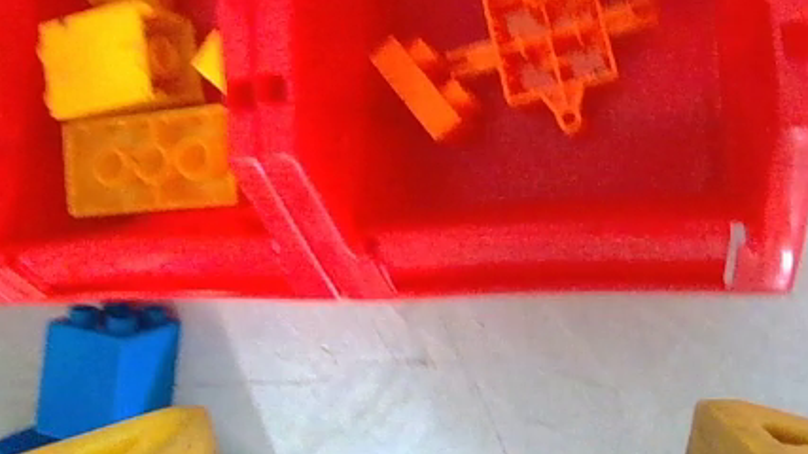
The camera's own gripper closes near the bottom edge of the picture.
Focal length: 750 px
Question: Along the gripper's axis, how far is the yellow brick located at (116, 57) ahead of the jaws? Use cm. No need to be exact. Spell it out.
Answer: sixteen centimetres

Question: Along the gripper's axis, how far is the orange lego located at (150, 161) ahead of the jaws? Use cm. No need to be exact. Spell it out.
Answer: fifteen centimetres

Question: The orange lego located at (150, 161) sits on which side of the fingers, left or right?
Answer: left

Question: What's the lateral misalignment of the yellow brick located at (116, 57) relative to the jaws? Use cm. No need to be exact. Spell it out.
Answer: left: ten centimetres

